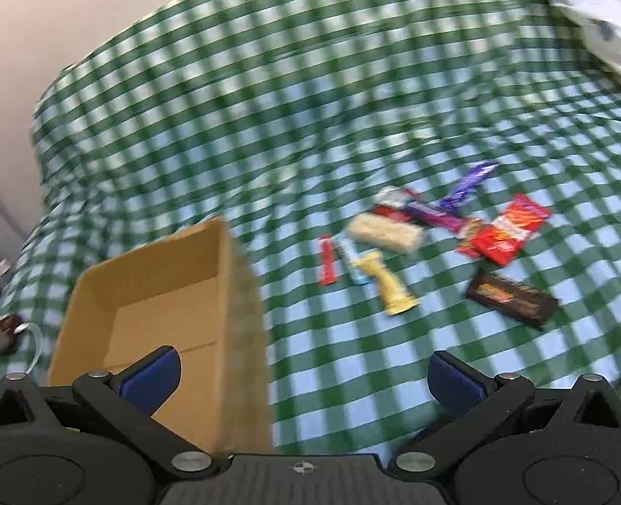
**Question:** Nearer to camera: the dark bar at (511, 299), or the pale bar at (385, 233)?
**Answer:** The dark bar.

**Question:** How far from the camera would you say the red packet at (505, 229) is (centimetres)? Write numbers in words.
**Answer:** Forty-nine centimetres.

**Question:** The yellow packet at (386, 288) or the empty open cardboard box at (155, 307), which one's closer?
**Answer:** The yellow packet.

